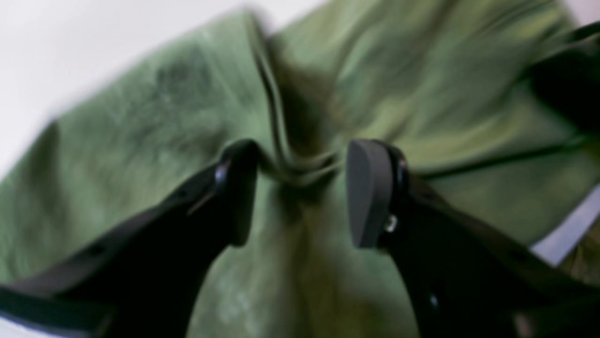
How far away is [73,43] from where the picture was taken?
0.16m

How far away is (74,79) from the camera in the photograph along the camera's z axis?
0.15 m

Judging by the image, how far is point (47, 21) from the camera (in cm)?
15.7

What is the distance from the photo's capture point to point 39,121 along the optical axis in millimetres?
145

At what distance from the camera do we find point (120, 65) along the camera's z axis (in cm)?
15.6

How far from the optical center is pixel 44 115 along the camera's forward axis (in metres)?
0.15

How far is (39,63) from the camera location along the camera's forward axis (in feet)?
0.50
